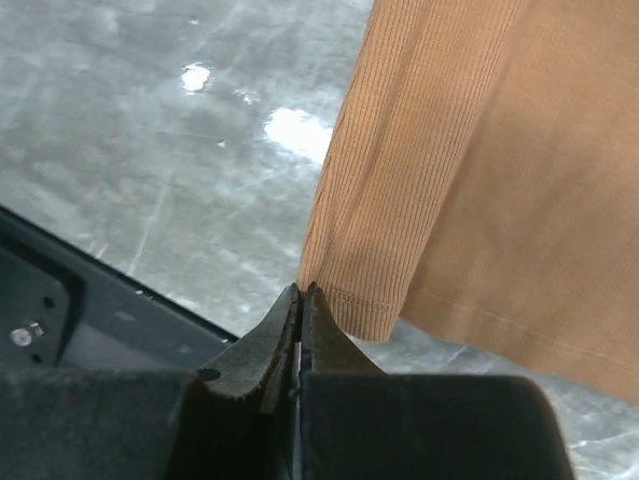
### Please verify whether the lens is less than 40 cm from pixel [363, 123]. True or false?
True

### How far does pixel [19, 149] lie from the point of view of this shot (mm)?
Roughly 190 mm

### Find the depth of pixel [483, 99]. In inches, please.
Roughly 5.6 in

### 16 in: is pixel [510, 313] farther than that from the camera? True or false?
False

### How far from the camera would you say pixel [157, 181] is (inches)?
Roughly 7.1 in

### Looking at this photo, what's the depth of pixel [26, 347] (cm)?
Roughly 22.1 cm

